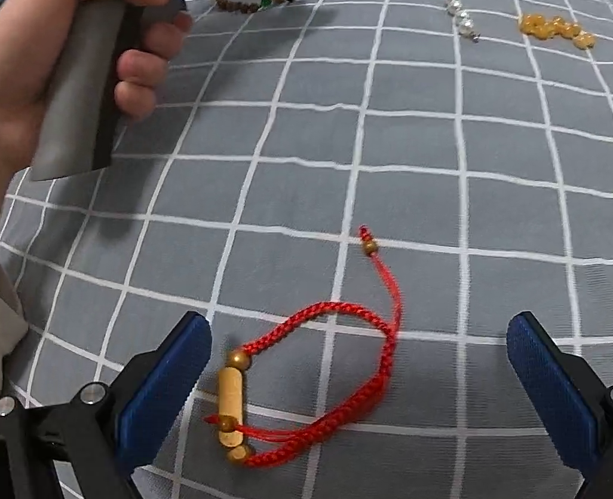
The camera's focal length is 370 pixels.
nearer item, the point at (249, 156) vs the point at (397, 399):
The point at (397, 399).
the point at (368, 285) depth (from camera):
139 millimeters.
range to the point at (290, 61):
198 millimeters.
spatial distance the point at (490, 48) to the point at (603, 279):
151 millimeters.
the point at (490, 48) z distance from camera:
178 millimeters.
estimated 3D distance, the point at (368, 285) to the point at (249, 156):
85 millimeters.
